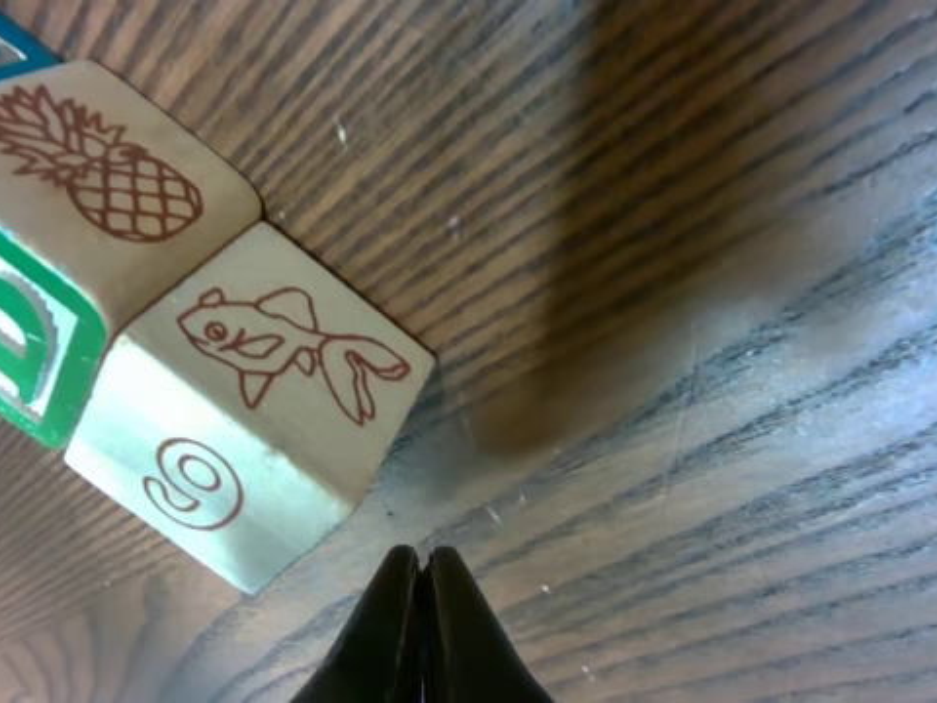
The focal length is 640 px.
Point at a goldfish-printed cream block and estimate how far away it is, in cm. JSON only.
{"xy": [262, 379], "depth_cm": 7.0}
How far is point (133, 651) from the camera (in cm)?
19.1
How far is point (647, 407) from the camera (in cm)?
8.4
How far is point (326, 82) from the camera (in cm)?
7.4
